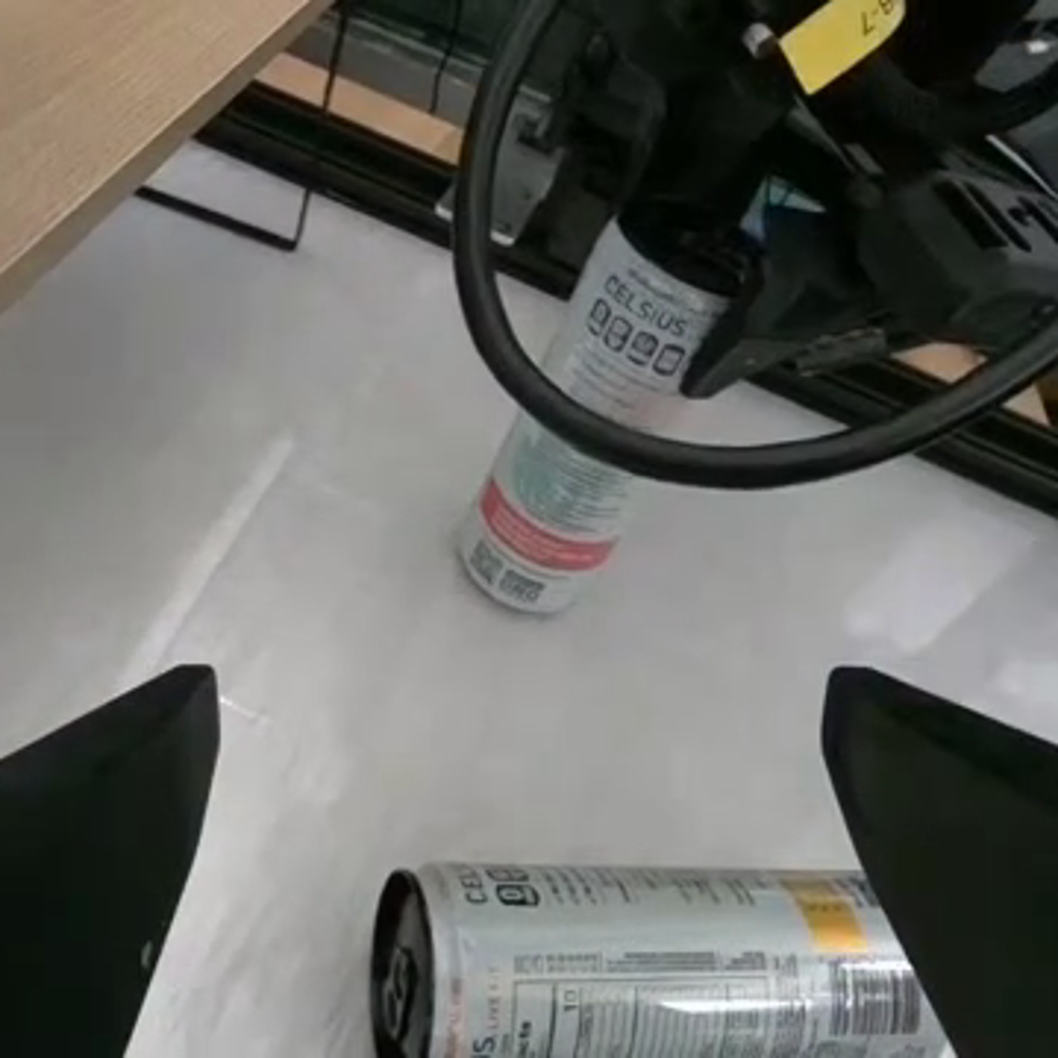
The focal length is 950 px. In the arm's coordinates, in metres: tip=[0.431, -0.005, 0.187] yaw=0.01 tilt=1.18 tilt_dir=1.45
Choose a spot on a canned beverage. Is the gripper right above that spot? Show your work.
Canned beverage: pixel (530, 530)
Going straight down, the gripper lands: below the image
Offset right in the image: about 0.070 m
Offset up in the image: about 0.189 m
Image right, in the arm's axes = (cos(yaw), sin(yaw)) = (cos(0.01), sin(0.01)) = (1.000, 0.010)
Image up, in the arm's axes = (-sin(yaw), cos(yaw)) = (-0.010, 1.000)
Move = offset right * image right + offset up * image up = 0.070 * (1.000, 0.010) + 0.189 * (-0.010, 1.000) = (0.068, 0.190) m
New position = tip + move = (0.431, -0.005) + (0.068, 0.190) = (0.499, 0.185) m
Length of the move = sqrt(0.068^2 + 0.190^2) = 0.202 m
Lined up (within 0.02 m)? 0.202 >= 0.02, so no
